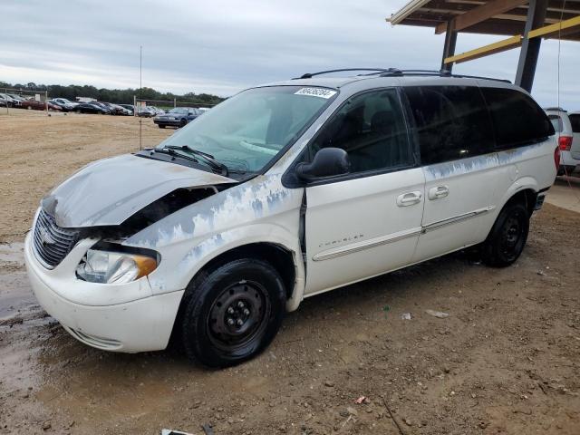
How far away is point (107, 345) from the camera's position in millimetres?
2748

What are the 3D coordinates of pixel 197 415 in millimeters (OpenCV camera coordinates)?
(-518, 1104, 2703)

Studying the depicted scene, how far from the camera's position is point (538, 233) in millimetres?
6758

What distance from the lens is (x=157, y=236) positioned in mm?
2680

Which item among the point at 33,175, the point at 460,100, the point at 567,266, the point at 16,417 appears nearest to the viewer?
the point at 16,417

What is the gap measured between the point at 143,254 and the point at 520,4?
1233 centimetres

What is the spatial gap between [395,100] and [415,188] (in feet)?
2.36

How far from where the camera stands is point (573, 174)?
12062 mm

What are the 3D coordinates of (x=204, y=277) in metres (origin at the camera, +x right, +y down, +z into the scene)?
(-0.51, 0.36, 2.87)

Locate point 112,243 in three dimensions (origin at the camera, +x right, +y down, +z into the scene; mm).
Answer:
(-982, 143, 2689)

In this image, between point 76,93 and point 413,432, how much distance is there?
284 ft

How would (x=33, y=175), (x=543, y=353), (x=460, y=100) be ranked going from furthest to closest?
(x=33, y=175), (x=460, y=100), (x=543, y=353)

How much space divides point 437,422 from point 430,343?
0.93 m

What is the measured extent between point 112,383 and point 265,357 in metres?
0.98

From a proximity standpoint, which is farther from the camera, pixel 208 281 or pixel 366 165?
pixel 366 165

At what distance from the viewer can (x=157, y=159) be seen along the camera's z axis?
3.60 meters

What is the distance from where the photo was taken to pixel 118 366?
123 inches

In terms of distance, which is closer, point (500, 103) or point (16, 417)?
point (16, 417)

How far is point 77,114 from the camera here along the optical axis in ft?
145

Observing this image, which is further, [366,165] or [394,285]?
[394,285]

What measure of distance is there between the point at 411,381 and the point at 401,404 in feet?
0.88

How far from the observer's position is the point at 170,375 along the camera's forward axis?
3064mm

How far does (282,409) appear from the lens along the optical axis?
279 centimetres
